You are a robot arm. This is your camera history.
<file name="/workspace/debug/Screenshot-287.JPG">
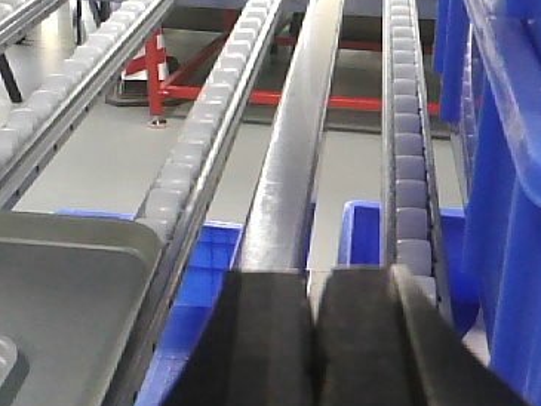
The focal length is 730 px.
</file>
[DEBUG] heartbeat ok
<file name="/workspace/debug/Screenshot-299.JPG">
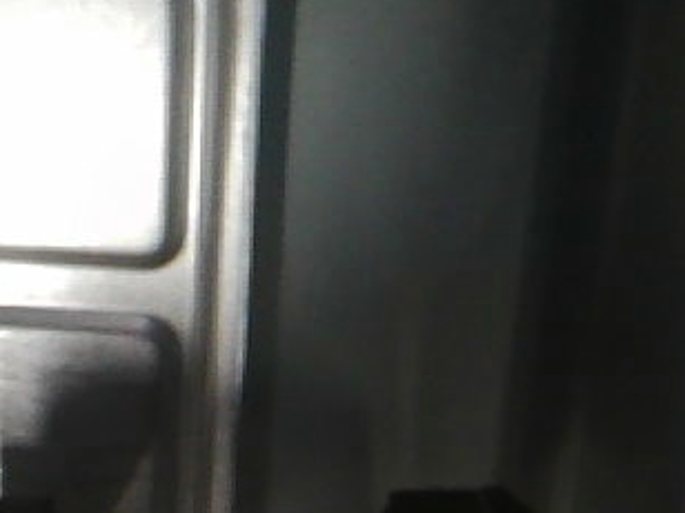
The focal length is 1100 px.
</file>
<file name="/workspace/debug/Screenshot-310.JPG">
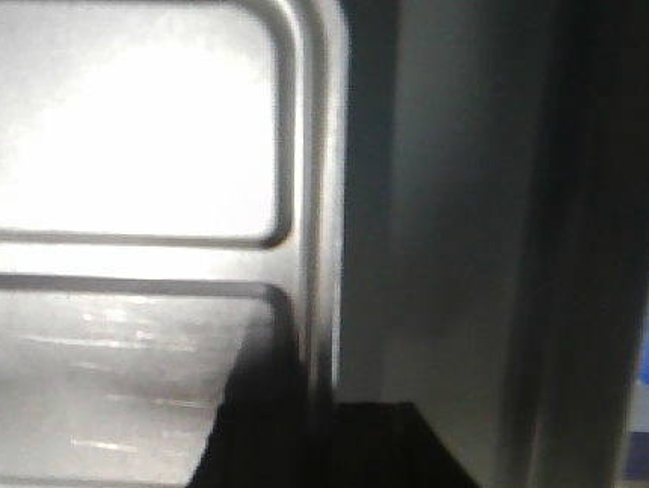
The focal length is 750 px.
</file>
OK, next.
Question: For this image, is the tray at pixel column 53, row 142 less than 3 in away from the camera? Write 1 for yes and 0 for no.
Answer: 0

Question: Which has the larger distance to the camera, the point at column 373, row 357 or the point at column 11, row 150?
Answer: the point at column 373, row 357

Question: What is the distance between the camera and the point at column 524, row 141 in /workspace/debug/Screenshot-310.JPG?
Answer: 4.8 in, roughly.

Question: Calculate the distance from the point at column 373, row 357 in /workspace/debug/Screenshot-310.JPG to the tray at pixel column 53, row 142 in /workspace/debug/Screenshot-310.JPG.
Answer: Looks like 2.6 in.

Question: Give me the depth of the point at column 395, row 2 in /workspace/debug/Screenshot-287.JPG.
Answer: I'd estimate 37.3 in.

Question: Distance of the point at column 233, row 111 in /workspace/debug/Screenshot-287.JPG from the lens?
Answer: The depth is 26.3 in.

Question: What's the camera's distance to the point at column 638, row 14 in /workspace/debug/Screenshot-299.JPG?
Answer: It's 4.7 in away.

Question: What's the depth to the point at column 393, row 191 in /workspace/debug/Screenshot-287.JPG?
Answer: Its depth is about 21.5 in.

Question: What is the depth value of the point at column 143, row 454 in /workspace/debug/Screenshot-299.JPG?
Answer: 5.0 in or so.

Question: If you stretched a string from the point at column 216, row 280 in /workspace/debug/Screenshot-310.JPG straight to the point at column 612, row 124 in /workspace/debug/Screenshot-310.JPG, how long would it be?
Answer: My estimate is 2.7 in.

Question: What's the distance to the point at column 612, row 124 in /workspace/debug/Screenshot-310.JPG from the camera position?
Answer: Somewhere near 4.6 in.

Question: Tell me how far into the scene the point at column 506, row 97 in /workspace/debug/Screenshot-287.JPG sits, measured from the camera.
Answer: About 10.6 in from the camera.

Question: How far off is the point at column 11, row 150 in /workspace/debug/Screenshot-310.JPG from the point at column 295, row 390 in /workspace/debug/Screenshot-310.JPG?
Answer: I'd say 2.3 in.

